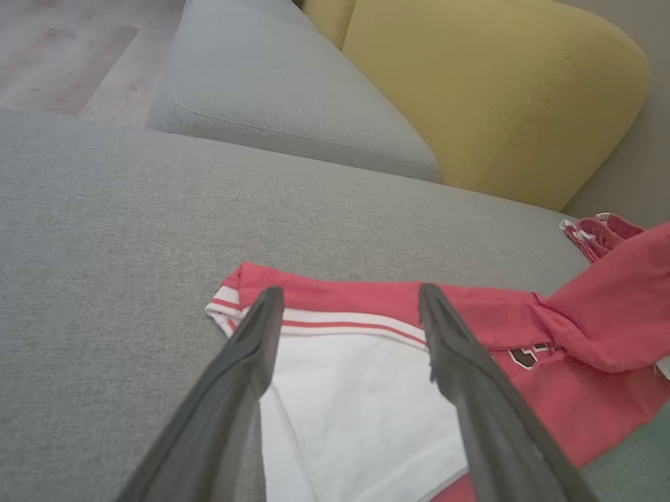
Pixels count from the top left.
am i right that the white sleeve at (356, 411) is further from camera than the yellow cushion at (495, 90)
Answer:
no
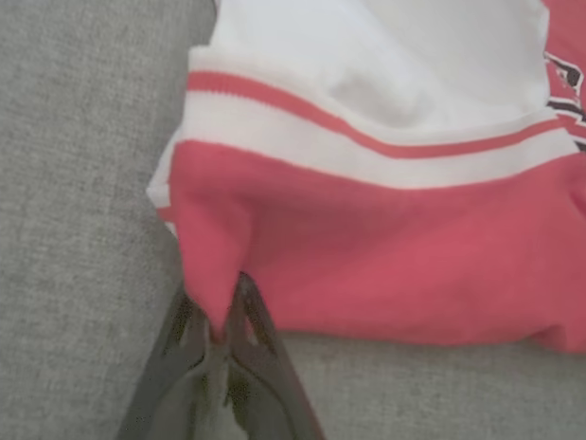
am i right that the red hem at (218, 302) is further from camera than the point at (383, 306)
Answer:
no
